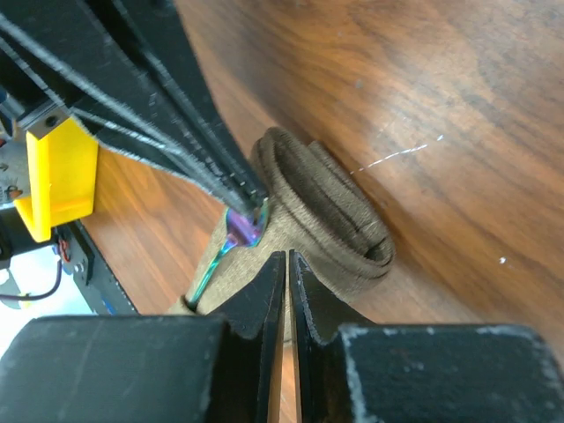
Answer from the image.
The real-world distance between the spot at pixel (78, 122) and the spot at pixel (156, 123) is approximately 5.3cm.
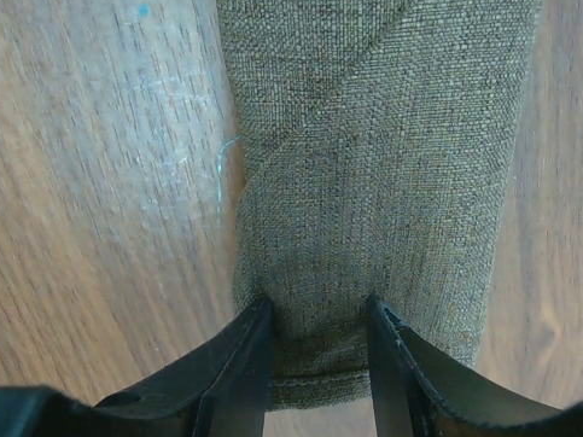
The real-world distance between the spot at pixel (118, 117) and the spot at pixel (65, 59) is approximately 1.9cm.
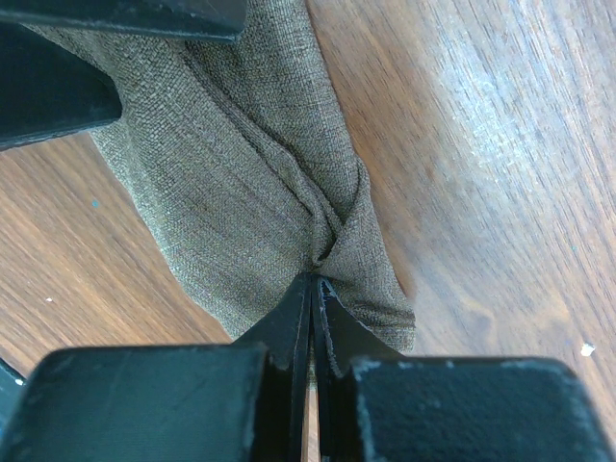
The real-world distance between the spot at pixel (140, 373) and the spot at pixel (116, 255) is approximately 15.9cm.
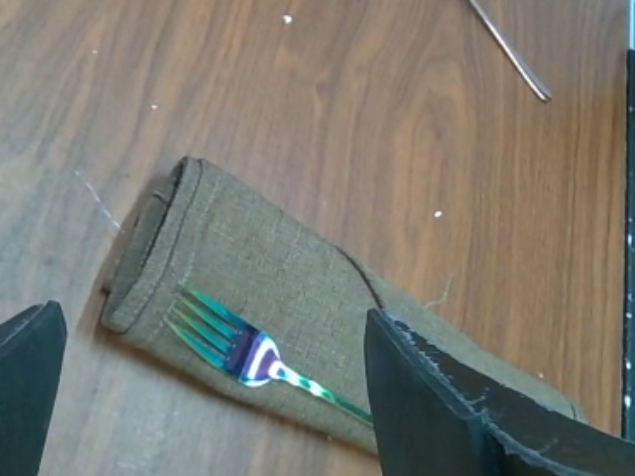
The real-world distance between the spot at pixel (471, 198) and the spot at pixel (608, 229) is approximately 12.8cm.
